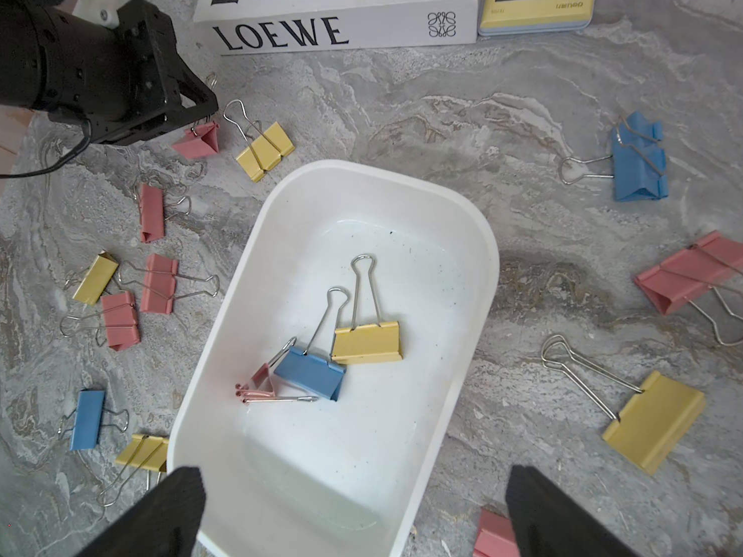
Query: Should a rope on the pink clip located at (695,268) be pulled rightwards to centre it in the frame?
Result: No
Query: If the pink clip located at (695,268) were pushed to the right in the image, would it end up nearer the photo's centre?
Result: No
